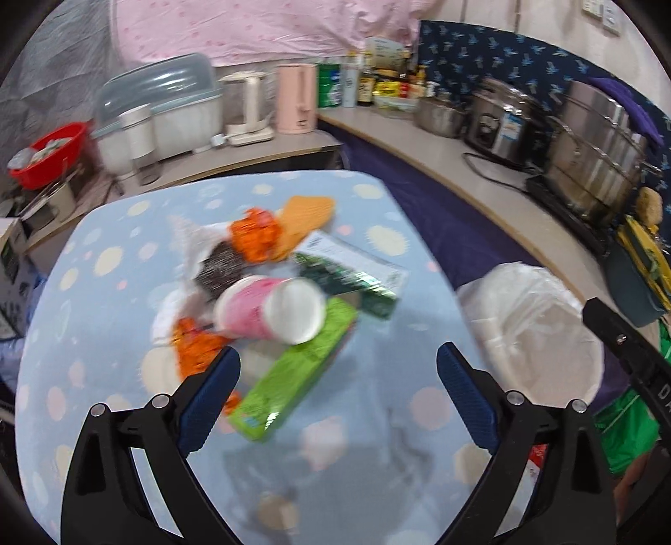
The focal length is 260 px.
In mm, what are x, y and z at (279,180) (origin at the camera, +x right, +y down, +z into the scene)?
(-107, -170, 453)

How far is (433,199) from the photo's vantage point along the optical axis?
24.42 inches

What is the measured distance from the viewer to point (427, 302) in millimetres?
309

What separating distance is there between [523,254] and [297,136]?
708 mm

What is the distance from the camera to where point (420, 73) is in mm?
820

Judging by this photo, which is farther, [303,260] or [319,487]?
[303,260]

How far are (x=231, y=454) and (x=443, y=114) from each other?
0.941 meters

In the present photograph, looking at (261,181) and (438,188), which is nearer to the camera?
(261,181)

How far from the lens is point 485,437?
0.061 metres

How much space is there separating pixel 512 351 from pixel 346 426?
1.332ft

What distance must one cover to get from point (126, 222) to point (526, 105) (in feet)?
3.384

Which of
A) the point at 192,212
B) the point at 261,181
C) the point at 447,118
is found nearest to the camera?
the point at 192,212

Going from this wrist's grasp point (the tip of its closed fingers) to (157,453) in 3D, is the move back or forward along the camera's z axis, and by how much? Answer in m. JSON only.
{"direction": "back", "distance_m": 0.089}

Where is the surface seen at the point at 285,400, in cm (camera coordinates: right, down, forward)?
(-3.9, 9.8, 17.8)

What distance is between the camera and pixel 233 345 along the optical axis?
239 millimetres

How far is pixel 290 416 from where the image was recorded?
0.665ft

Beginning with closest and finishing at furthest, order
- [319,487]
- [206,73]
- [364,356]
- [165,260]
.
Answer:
[319,487], [364,356], [165,260], [206,73]

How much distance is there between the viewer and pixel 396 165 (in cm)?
67.8

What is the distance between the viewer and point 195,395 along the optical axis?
0.071 metres

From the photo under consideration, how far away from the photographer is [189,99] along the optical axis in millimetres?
486

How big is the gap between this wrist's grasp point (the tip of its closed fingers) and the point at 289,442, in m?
0.132

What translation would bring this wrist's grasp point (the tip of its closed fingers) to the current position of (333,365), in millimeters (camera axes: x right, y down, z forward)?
(-3, 57, 110)

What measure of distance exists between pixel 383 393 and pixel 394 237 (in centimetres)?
23.5

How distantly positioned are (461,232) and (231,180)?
536mm

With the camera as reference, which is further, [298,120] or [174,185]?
[298,120]

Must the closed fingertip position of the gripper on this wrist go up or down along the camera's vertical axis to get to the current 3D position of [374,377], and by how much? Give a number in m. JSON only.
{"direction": "down", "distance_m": 0.068}

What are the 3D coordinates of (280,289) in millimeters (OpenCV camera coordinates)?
(-42, 13, 188)
